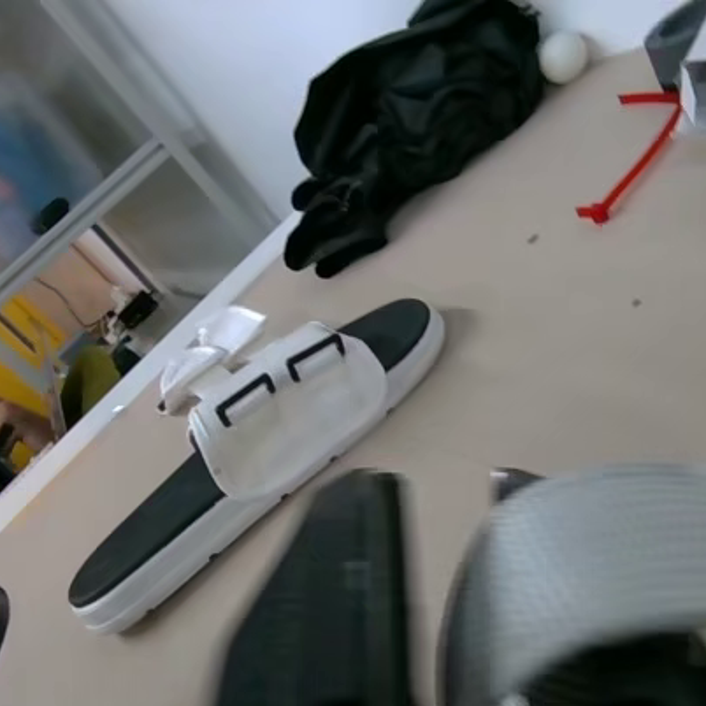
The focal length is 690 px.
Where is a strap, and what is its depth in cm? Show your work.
Pixel: (269, 422)
Opposite edges: (207, 464), (374, 357)
Span in the image = sqrt((374 - 207)^2 + (464 - 357)^2) = 198 px
Actual span ≈ 10.1 cm
Depth = focal length * actual span / span in the image = 690 * 10.1 / 198 = 35.2 cm
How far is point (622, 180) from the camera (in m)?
0.39
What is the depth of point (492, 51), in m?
0.57
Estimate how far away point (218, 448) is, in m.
0.34
